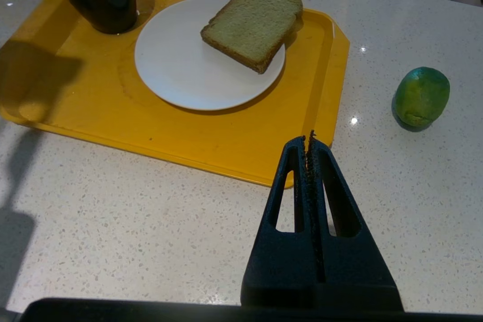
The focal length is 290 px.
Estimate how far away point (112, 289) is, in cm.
28.8
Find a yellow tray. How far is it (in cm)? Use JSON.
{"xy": [72, 92], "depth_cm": 38.1}
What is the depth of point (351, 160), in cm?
35.4
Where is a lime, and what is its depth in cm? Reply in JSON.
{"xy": [422, 93], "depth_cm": 34.3}
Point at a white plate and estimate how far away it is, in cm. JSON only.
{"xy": [193, 76], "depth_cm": 37.4}
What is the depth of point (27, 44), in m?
0.374
